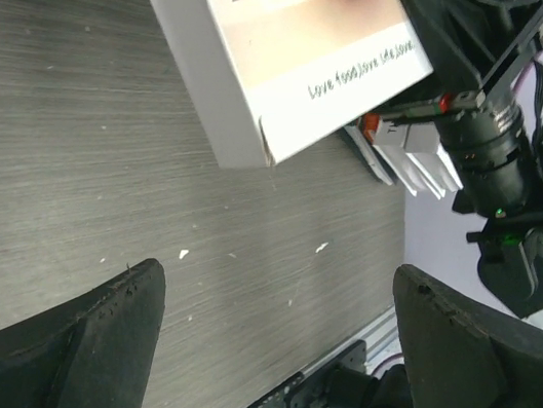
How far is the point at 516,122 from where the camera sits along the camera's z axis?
0.300 m

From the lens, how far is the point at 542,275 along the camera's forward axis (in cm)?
33.4

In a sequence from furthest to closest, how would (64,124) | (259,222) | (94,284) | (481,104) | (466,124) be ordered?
1. (259,222)
2. (94,284)
3. (64,124)
4. (466,124)
5. (481,104)

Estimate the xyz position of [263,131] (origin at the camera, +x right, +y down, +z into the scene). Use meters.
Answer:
(-0.003, -0.030, 0.186)

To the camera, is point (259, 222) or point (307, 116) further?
point (259, 222)

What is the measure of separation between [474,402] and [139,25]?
1.186ft

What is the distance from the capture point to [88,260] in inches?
13.23

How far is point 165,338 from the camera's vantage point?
39.5 centimetres

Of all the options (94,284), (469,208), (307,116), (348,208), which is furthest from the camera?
(348,208)

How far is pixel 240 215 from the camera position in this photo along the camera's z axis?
464 millimetres

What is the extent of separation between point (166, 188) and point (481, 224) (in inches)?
22.87

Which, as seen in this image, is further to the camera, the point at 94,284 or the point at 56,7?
the point at 94,284

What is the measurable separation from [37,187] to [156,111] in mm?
116

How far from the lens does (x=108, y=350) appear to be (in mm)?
101

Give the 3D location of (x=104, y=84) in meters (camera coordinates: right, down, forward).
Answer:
(-0.126, -0.089, 0.339)

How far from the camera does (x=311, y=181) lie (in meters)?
0.562

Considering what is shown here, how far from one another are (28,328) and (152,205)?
29.6cm

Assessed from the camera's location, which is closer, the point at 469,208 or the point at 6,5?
the point at 6,5

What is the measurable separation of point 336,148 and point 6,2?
0.412m

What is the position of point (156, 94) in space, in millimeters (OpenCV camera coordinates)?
(-96, -92, 376)

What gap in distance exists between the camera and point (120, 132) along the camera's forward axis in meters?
0.351

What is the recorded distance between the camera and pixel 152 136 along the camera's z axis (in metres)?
0.375

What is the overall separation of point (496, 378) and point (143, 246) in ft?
1.093
